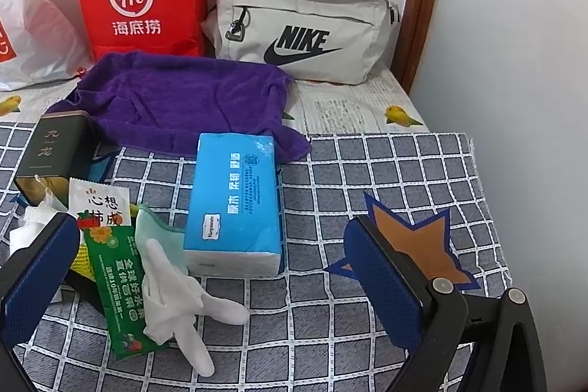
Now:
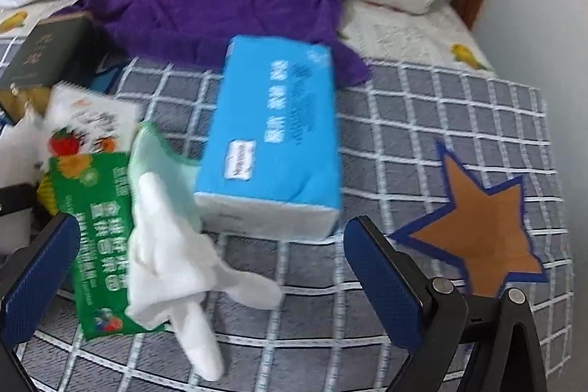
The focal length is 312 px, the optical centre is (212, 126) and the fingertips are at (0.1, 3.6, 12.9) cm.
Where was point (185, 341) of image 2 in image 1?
[185, 349]
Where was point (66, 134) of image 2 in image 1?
[89, 214]
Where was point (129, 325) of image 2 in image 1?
[145, 344]
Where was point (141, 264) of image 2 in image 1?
[151, 298]
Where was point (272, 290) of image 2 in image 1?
[242, 311]
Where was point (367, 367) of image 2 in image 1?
[319, 360]
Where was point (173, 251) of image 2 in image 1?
[172, 287]
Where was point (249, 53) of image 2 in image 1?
[213, 148]
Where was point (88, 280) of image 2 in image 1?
[118, 313]
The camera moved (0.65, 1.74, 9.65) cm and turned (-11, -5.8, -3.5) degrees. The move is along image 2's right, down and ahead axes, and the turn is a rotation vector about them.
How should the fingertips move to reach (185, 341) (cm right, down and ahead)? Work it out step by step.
Same point in image 1: (185, 349)
Lens distortion: too large to triangulate
Depth ~ 15.1 cm
Right of the camera ~ -1.6 cm
Down from the camera ~ 12.6 cm
From the fingertips = (right, down, depth) - fingertips = (-1.6, 12.6, 15.1) - (0.1, 3.6, 12.9) = (-1.7, 9.0, 2.2) cm
Would the fingertips close on that exact spot? no
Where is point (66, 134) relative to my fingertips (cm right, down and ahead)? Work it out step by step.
Same point in image 1: (89, 214)
Lens distortion: large, but it mostly cancels out here
Without the rotation = (89, 214) rotated by (11, 5.8, 3.5) degrees = (124, 144)
Parallax in x = 124 - 66 = 58 px
Pixels from centre = 124 - 212 = -88 px
Depth = (focal length * move right - pixels from centre * move ahead) / parallax = (312 * 0.65 - (-88) * 9.65) / 58 = (202.8 - (-849.2)) / 58 = 1052 / 58 = 18.1 cm
Right of the camera ~ -9.2 cm
Down from the camera ~ 0.5 cm
From the fingertips = (right, down, depth) - fingertips = (-9.2, 0.5, 18.1) - (0.1, 3.6, 12.9) = (-9.3, -3.1, 5.2) cm
Would the fingertips close on that exact spot? no
